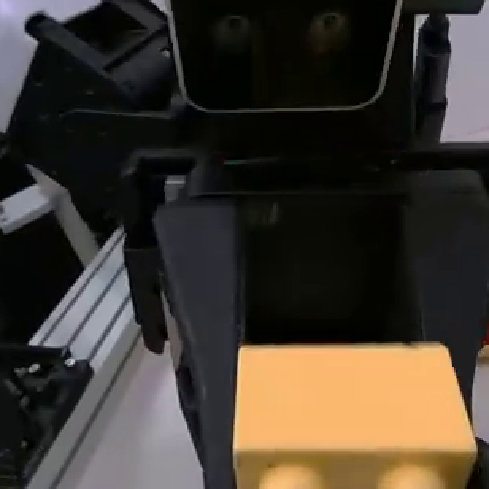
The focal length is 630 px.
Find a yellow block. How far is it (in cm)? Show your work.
Location: (354, 397)
Endpoints: (235, 465), (472, 465)
Span in the image = 472 - 235 = 237 px
Physical span: about 3.2 cm
Distance from the camera = focal length * physical span / span in the image = 630 * 3.2 / 237 = 8.5 cm
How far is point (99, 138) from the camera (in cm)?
23.2
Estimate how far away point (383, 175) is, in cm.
14.7
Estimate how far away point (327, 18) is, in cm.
12.1
